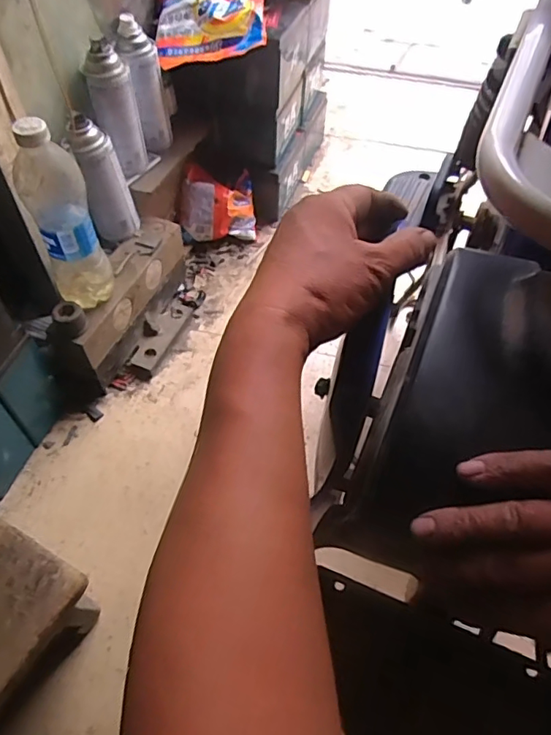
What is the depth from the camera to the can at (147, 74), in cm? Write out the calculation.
Edge pixels: (123, 12), (166, 150)
True span across the line of sight ≈ 19.7 cm
Span in the image = √((166 − 123)² + (150 − 12)²) = 145 px
Focal length ≈ 530 px
Distance = focal length × true span / span in the image = 530 × 19.7 / 145 = 72.0 cm
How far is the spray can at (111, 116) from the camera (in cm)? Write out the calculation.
Edge pixels: (96, 39), (134, 177)
True span across the line of sight ≈ 18.3 cm
Span in the image = √((134 − 96)² + (177 − 39)²) = 143 px
Distance = focal length × true span / span in the image = 530 × 18.3 / 143 = 67.8 cm
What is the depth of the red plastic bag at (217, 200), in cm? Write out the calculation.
Edge pixels: (196, 164), (197, 242)
True span across the line of sight ≈ 13.2 cm
Span in the image = √((197 − 196)² + (242 − 164)²) = 78 px
Distance = focal length × true span / span in the image = 530 × 13.2 / 78 = 89.7 cm
